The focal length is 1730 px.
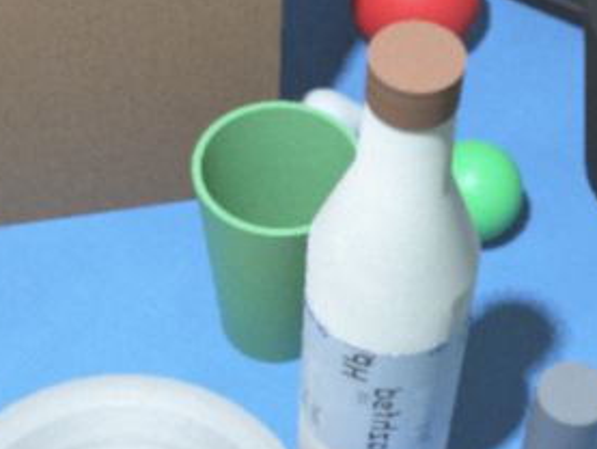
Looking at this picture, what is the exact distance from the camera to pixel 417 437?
2.138 feet

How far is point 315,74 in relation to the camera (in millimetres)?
844

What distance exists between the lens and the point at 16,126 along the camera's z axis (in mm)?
731

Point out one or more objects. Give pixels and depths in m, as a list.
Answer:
- cup (268, 188): 0.725 m
- bottle (389, 286): 0.579 m
- cylinder (563, 432): 0.654 m

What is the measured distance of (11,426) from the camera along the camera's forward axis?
0.694 meters

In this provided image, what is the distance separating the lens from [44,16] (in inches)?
27.01
